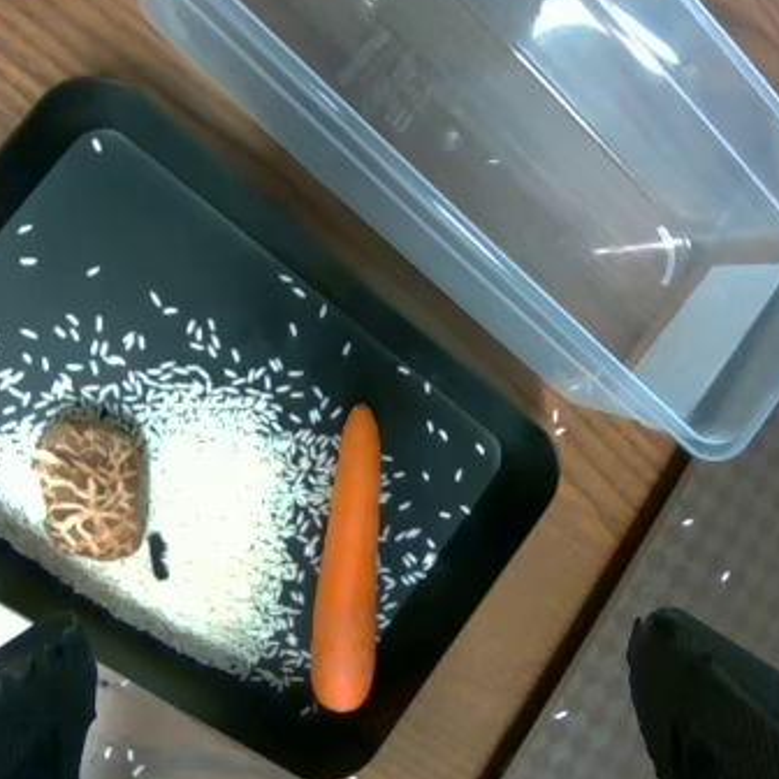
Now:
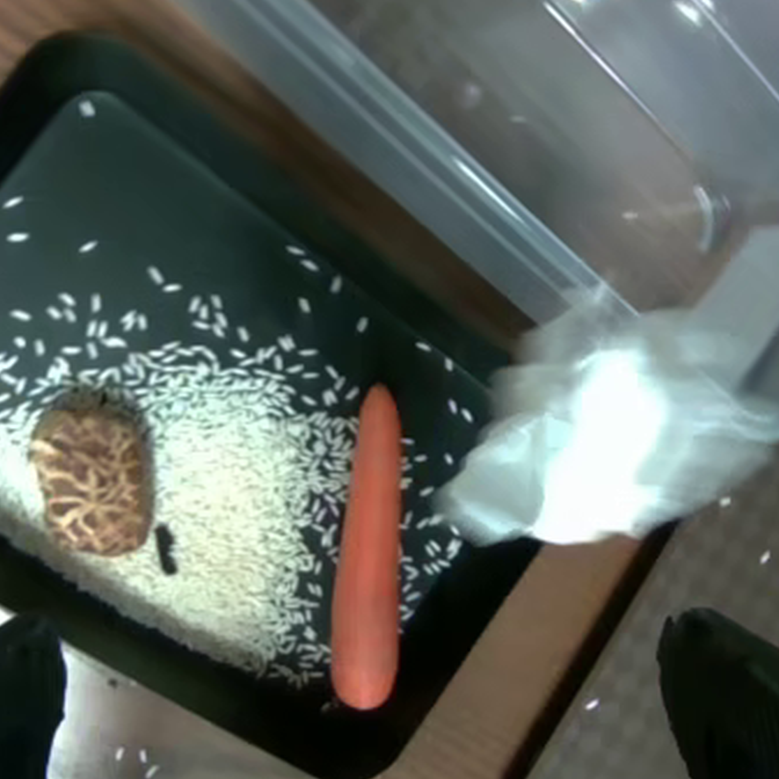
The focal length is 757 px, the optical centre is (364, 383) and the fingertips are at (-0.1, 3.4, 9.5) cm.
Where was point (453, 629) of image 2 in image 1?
[426, 637]
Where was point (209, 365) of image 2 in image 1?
[203, 383]
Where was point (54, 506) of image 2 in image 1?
[55, 512]
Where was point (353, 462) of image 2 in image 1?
[336, 477]
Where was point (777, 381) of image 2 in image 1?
[731, 407]
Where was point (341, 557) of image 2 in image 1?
[323, 567]
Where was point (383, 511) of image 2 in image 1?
[363, 523]
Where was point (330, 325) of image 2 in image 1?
[316, 349]
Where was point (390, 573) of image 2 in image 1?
[369, 583]
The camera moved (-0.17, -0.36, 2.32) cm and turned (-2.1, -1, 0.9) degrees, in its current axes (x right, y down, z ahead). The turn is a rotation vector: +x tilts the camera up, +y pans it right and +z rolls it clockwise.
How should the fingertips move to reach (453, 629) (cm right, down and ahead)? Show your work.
In image 1: (426, 637)
Lens distortion: small
Corrected for the turn = (426, 637) rotated by (2.1, 1, -0.9) degrees = (442, 606)
Shift in y = 606 - 629 = -23 px
Pixels from centre = 606 - 383 = 223 px
Depth = (focal length * move down - pixels from centre * move ahead) / shift = (757 * (-0.36) - 223 * 2.32) / (-23) = (-272.52 - 517.36) / (-23) = -789.88 / (-23) = 34.3 cm
Right of the camera = (x - centre x) * depth / focal length = (453 - 364) * 34.3 / 757 = 4.0 cm
Down from the camera = (y - centre y) * depth / focal length = (629 - 383) * 34.3 / 757 = 11.1 cm
From the fingertips = (right, down, depth) - fingertips = (4.0, 11.1, 34.3) - (-0.1, 3.4, 9.5) = (4.1, 7.7, 24.8) cm
Between the fingers? no
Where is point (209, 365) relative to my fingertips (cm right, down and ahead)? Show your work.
In image 1: (203, 383)
Lens distortion: small
Corrected for the turn = (203, 383) rotated by (2.1, 1, -0.9) degrees = (216, 358)
Shift in x = 216 - 209 = 7 px, too small to triangulate
Depth by eye: about 31.6 cm
Right of the camera = (x - centre x) * depth / focal length = (209 - 364) * 31.6 / 757 = -6.5 cm
Down from the camera = (y - centre y) * depth / focal length = (365 - 383) * 31.6 / 757 = -0.8 cm
From the fingertips = (right, down, depth) - fingertips = (-6.5, -0.8, 31.6) - (-0.1, 3.4, 9.5) = (-6.4, -4.2, 22.1) cm
Between the fingers? no
